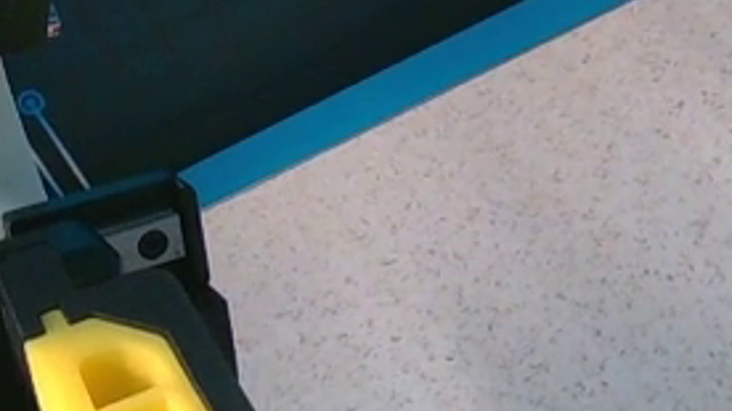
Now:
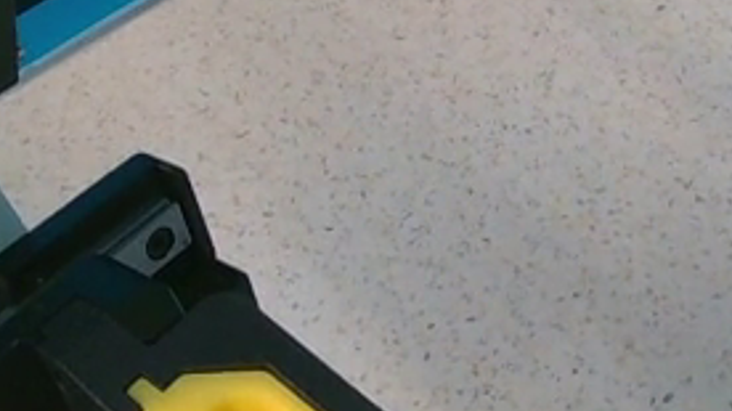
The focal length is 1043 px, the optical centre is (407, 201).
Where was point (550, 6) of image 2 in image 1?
[717, 156]
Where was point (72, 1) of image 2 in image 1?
[275, 136]
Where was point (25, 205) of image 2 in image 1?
hidden
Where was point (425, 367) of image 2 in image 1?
out of view
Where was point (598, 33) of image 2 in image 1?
out of view
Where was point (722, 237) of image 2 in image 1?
out of view
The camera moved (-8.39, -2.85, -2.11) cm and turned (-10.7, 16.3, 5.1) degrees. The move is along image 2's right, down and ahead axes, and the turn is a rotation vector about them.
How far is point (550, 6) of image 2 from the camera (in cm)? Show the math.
In image 1: (717, 156)
Lens distortion: small
With the camera's turn undone = (717, 156) rotated by (10.7, -16.3, -5.1) degrees = (401, -52)
Shift in x = 401 − 550 = -149 px
Pixels from centre = 401 − 407 = -6 px
Depth = (focal length × move right − pixels from centre × move ahead) / shift = (1043 × (-8.39) − (-6) × (-2.11)) / (-149) = (-8750.77 − 12.66) / (-149) = -8763.43 / (-149) = 58.8 cm
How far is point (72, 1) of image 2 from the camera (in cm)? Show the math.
In image 1: (275, 136)
Lens distortion: small
With the camera's turn undone = (275, 136) rotated by (10.7, -16.3, -5.1) degrees = (-72, -52)
Shift in x = -72 − 72 = -144 px
Pixels from centre = -72 − 407 = -479 px
Depth = (focal length × move right − pixels from centre × move ahead) / shift = (1043 × (-8.39) − (-479) × (-2.11)) / (-144) = (-8750.77 − 1010.69) / (-144) = -9761.46 / (-144) = 67.8 cm
